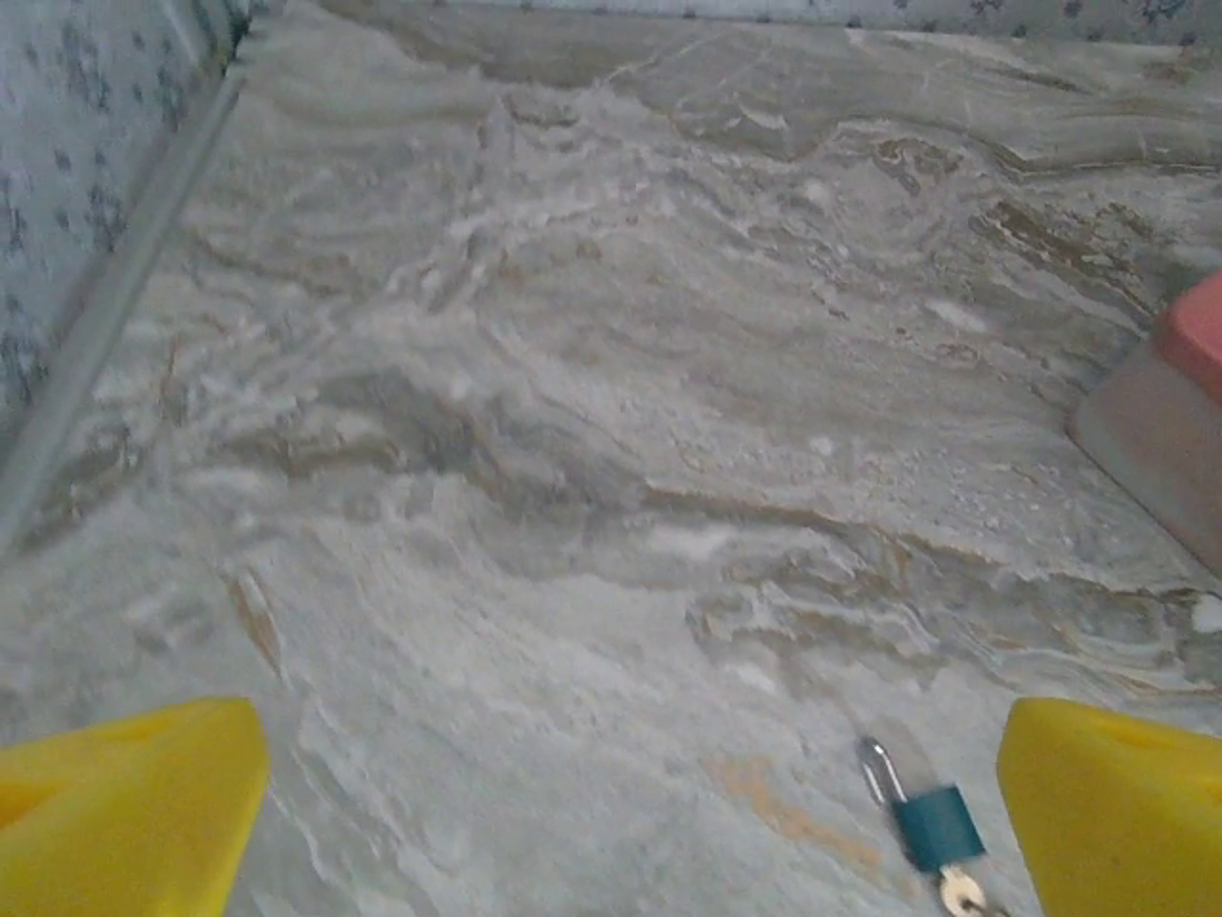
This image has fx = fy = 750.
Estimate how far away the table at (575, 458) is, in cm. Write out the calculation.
True size ≈ 48.4 cm
Edge pixels: (65, 458), (1087, 458)
Size in pixels = 1087 - 65 = 1022 px
Distance from the camera = focal length · true size / size in pixels = 750 · 48.4 / 1022 = 35.5 cm
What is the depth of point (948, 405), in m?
0.368
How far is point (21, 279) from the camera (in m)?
0.408
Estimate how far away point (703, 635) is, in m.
0.312
